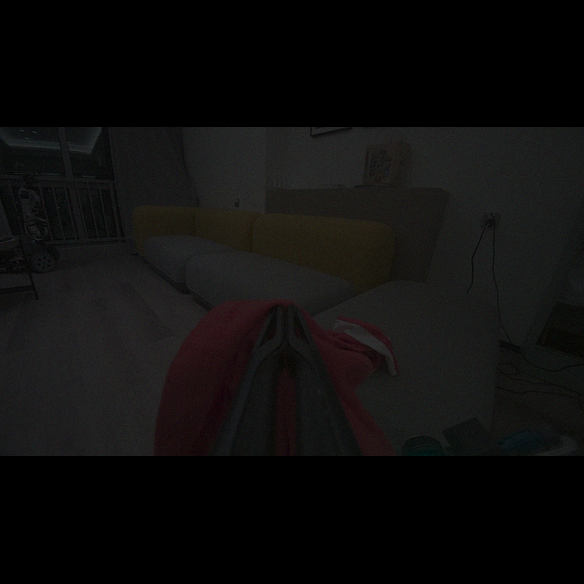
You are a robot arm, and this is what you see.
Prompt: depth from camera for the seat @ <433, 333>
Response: 0.71 m

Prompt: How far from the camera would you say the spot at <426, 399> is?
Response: 0.46 m

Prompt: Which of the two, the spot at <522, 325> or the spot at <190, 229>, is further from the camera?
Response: The spot at <190, 229>

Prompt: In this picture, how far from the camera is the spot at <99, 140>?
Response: 2.83 m

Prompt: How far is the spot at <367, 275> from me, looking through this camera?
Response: 1.30 m

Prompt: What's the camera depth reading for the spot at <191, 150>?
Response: 3.23 m

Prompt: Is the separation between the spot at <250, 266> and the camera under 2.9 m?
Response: Yes

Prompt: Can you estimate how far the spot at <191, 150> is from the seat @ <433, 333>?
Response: 3.80 m

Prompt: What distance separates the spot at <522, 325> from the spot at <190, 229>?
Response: 3.12 m

